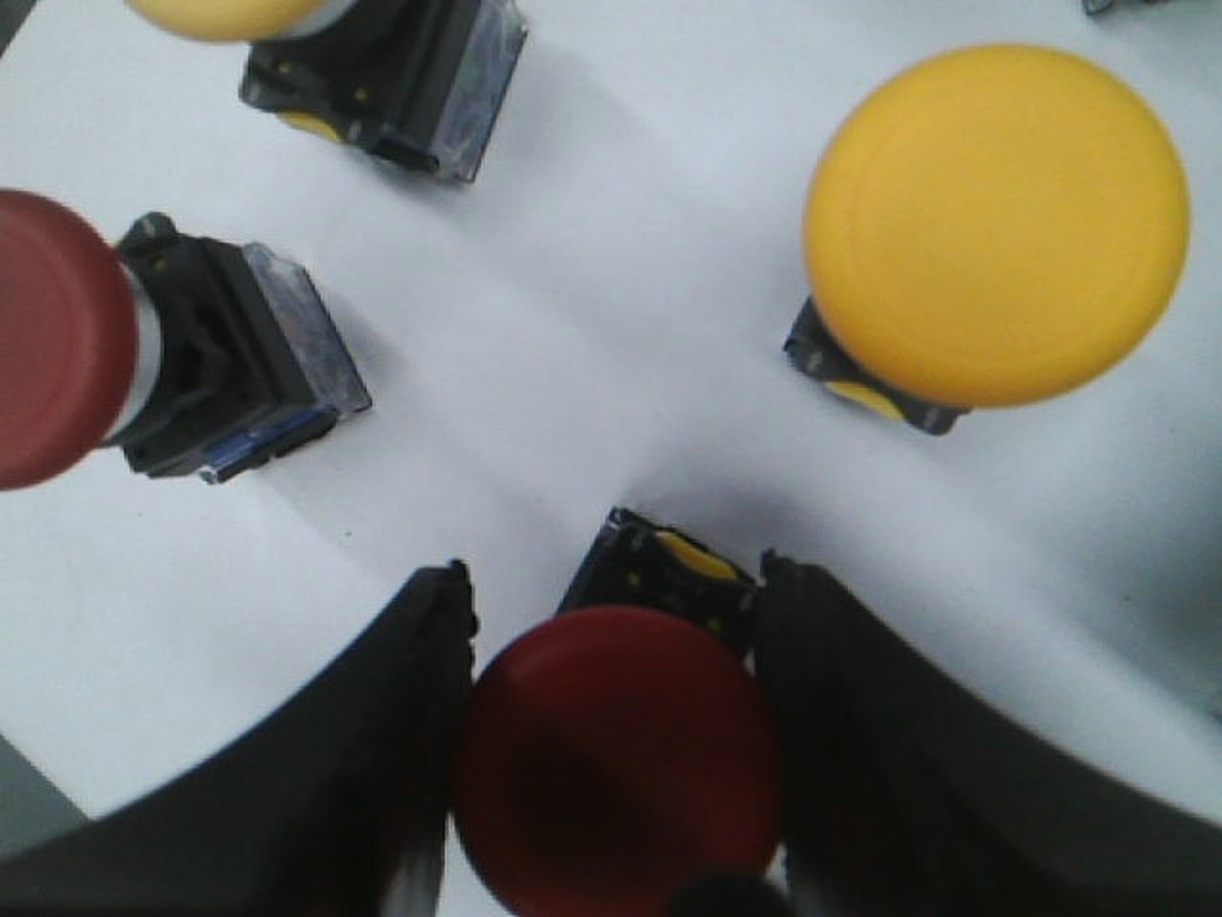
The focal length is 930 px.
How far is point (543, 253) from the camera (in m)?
0.182
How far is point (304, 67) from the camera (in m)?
0.146
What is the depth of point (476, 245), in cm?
18.4
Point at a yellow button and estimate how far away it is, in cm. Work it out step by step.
Position in the image: (993, 224)
Edges: (970, 409), (1024, 46)
Span in the image = sqrt((1024 - 970)^2 + (409 - 46)^2) = 367 px
Actual span ≈ 3.8 cm
Distance = focal length * actual span / span in the image = 930 * 3.8 / 367 = 9.6 cm
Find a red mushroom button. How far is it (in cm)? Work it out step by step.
Position in the image: (615, 753)
Edges: (459, 761), (779, 761)
Span in the image = 779 - 459 = 320 px
Actual span ≈ 3.6 cm
Distance = focal length * actual span / span in the image = 930 * 3.6 / 320 = 10.5 cm
